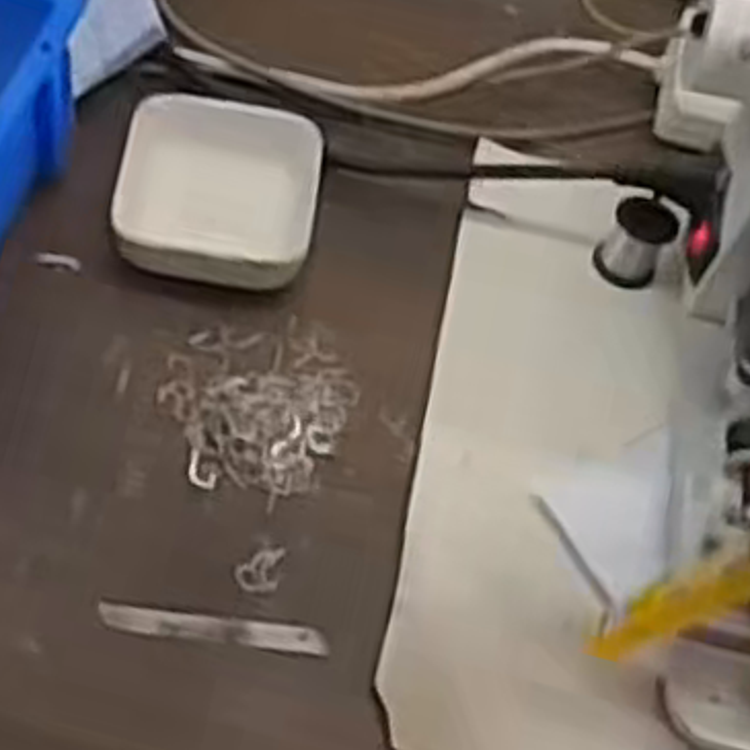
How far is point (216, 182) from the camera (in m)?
0.570
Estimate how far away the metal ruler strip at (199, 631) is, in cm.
49.7
